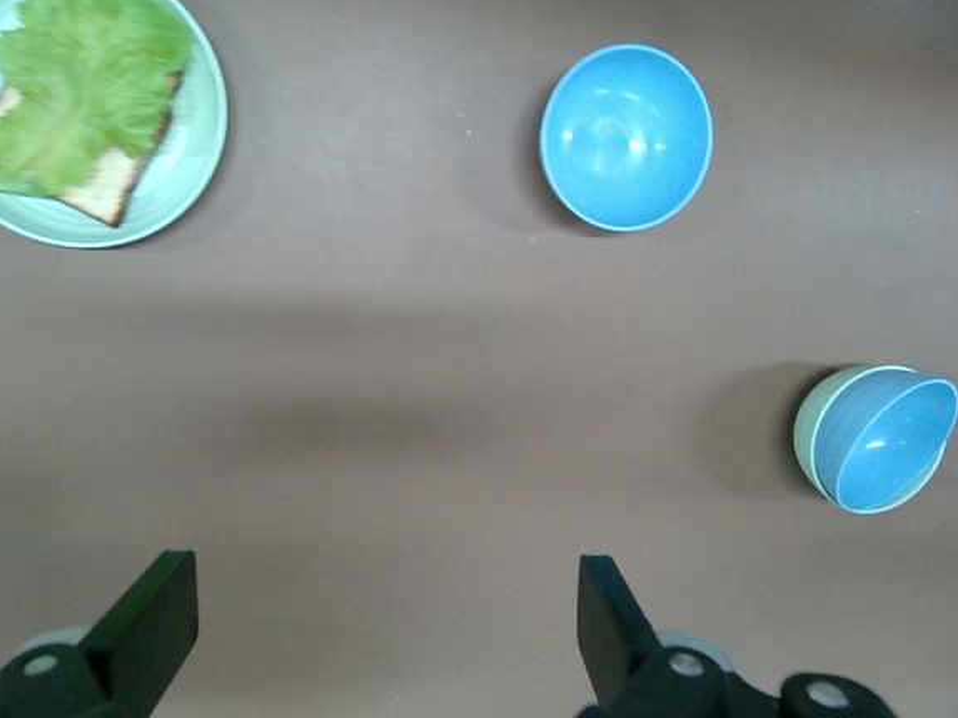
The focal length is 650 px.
**Tell me if the blue bowl at (628, 134) is wider than 20 cm.
(a) No
(b) Yes**
a

